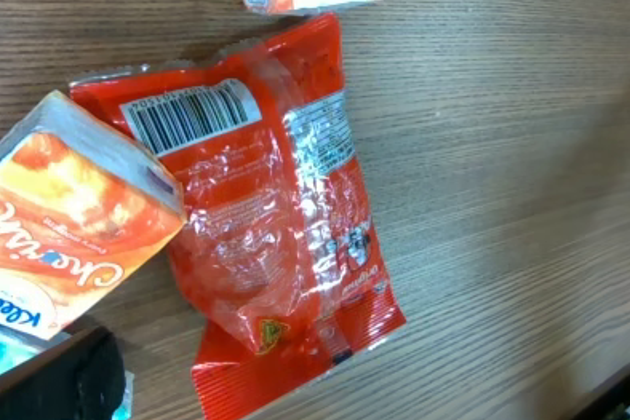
the orange carton at pixel [58, 214] sideways distance from gripper: Left: 9.5 cm.
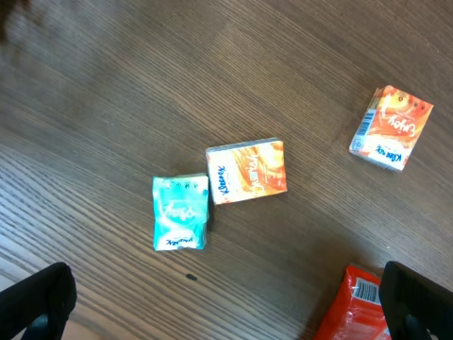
the barcode at pixel [366, 289] sideways distance from gripper: Right: 14.9 cm.
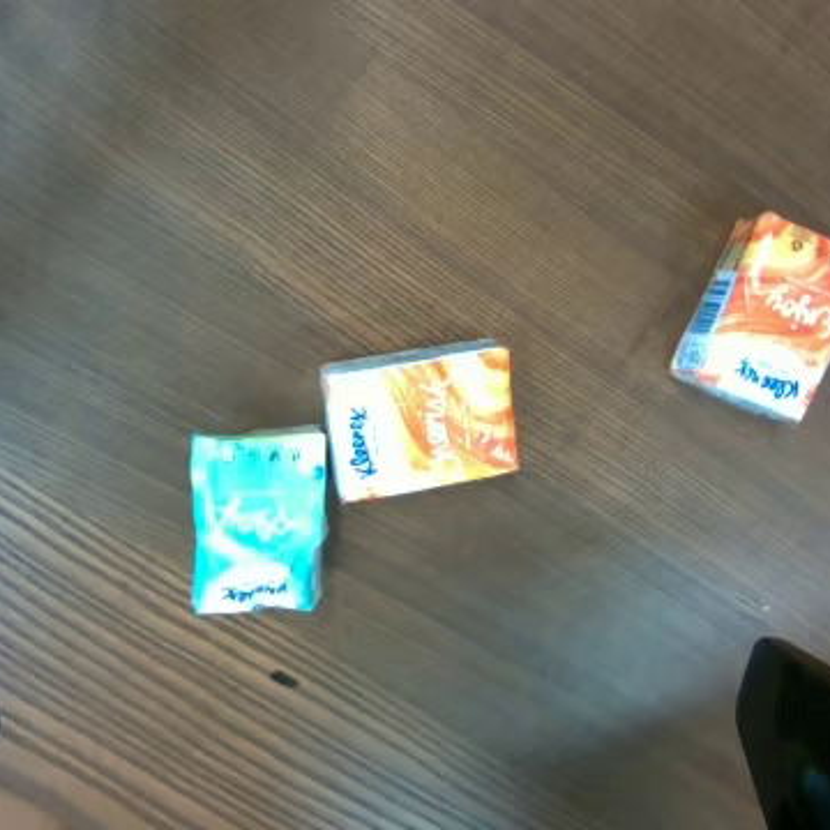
the teal pack sideways distance from gripper: Left: 3.9 cm.
